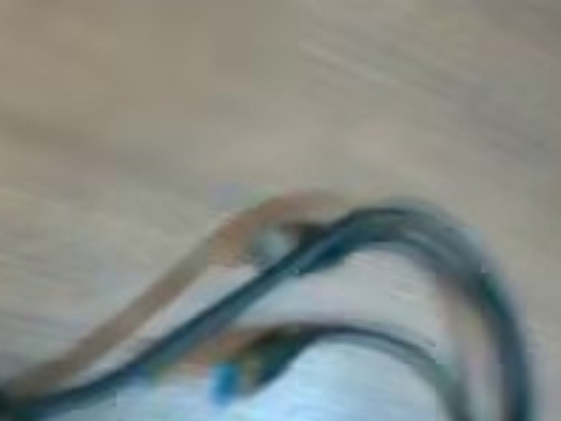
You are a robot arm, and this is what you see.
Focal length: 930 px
Q: How far from the camera would you say the spot at (169,29) is (inches)? Leave out the unit.
A: 10.3
Q: The spot at (303,246): more than 7.5 inches from the lens or not? (Y/N)
A: Y
Q: Which would the camera see as farther away: the spot at (246,149) or the spot at (69,308)?
A: spot at (246,149)
Q: What is the depth value of the spot at (112,123) (inches)? Leave out the unit.
A: 9.7
